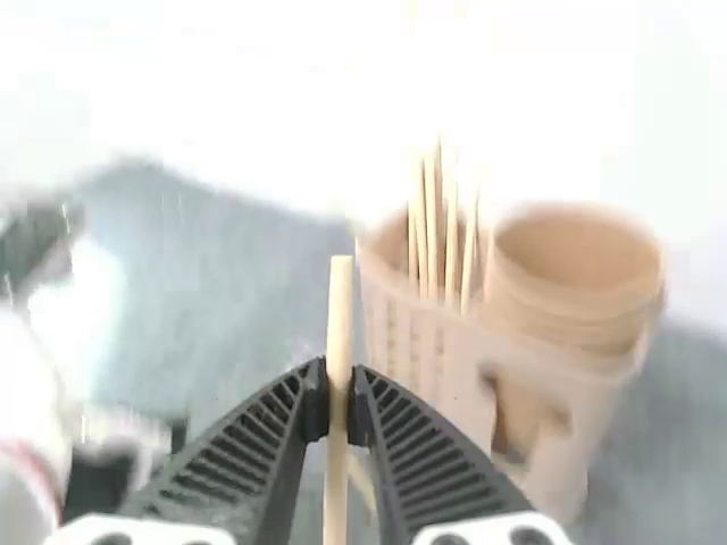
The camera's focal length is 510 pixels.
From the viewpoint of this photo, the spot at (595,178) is 437 millimetres away.
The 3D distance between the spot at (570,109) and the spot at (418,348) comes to 246 millimetres.
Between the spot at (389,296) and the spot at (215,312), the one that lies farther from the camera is the spot at (215,312).
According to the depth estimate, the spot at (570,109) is 418 millimetres from the camera.
